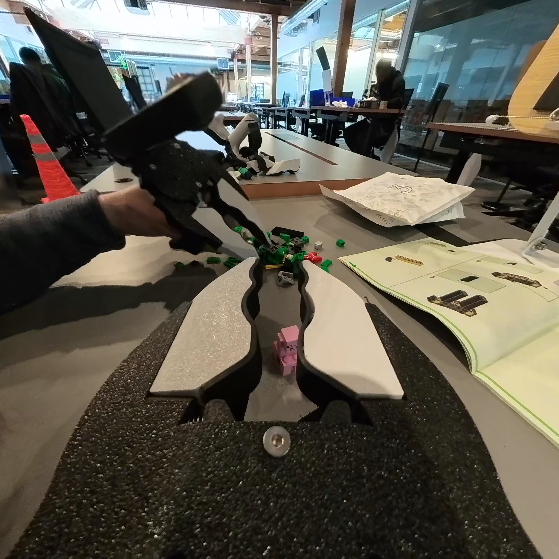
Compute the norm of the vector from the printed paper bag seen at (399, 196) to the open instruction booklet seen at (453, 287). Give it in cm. Roughly 21.1 centimeters
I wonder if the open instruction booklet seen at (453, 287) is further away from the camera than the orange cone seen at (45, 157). No
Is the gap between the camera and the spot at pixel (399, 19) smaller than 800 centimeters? Yes
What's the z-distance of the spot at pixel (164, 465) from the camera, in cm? Roughly 4.6 centimeters
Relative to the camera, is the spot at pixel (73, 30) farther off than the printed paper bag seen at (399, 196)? Yes
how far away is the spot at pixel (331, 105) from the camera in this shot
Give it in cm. Roughly 308.9 centimeters
